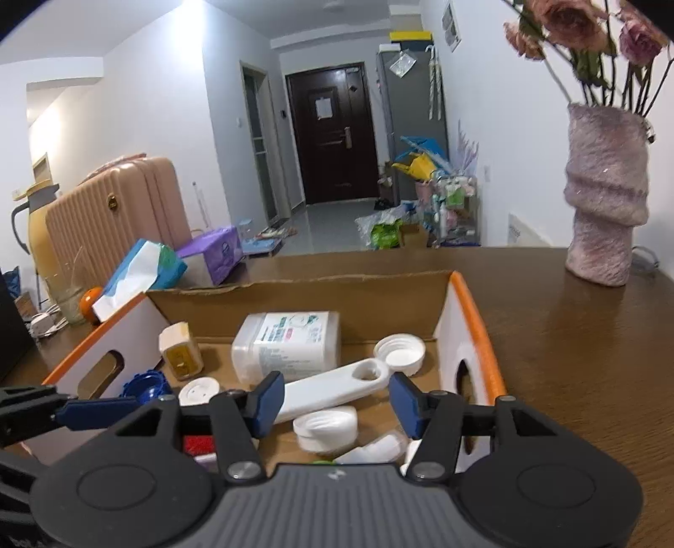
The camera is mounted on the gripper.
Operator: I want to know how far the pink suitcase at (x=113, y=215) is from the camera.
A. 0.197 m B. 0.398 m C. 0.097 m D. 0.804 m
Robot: B
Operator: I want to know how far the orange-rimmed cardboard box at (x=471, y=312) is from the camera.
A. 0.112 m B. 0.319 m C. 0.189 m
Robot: C
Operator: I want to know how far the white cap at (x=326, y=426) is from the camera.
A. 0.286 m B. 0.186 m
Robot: B
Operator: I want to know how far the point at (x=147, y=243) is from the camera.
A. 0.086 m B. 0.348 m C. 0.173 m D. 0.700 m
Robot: B
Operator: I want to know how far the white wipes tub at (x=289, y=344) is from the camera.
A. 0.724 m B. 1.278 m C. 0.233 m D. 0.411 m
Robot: C
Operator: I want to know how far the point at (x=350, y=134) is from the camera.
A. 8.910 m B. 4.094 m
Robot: B
